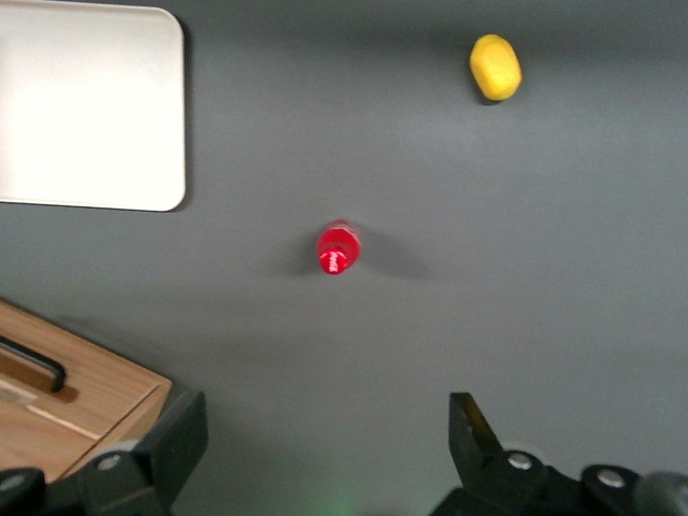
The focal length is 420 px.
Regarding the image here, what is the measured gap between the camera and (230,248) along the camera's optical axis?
611 millimetres

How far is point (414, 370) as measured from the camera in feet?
2.107

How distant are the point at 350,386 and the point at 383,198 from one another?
29.6 centimetres

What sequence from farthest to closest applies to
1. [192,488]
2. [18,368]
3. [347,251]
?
[192,488] > [18,368] > [347,251]

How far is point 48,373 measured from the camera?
1.747 feet

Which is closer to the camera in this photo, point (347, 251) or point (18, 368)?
point (347, 251)

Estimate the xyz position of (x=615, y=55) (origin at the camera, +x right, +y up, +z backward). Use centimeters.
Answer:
(35.8, 27.3, -55.2)

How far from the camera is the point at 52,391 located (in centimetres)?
51.0

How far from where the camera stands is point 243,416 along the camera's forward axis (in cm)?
66.2

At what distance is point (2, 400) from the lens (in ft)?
1.554

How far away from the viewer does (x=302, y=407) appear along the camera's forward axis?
2.157 feet

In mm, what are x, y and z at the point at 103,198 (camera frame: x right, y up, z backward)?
(-357, 87, -597)

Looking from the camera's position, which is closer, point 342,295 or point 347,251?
point 347,251

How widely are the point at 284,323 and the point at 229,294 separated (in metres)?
0.093

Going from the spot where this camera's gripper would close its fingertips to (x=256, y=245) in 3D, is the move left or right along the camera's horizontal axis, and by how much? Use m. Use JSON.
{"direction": "left", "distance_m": 0.127}

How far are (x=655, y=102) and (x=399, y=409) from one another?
574 millimetres

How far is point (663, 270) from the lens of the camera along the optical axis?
0.606 metres

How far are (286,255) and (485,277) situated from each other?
296 mm

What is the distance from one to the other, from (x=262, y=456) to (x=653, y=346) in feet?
2.093

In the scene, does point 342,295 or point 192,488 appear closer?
point 342,295

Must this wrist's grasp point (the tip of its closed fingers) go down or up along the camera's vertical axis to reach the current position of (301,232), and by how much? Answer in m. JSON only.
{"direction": "up", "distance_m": 0.091}

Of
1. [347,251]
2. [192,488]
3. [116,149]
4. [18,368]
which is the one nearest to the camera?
[347,251]

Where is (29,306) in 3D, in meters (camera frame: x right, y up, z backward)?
(-0.494, -0.075, -0.633)

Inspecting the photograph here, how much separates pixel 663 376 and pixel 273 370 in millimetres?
608

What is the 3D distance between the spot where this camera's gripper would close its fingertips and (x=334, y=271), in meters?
0.271

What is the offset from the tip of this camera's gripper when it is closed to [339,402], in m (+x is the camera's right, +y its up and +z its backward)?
(-0.006, -0.175, -0.500)

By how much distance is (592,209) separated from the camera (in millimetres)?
591
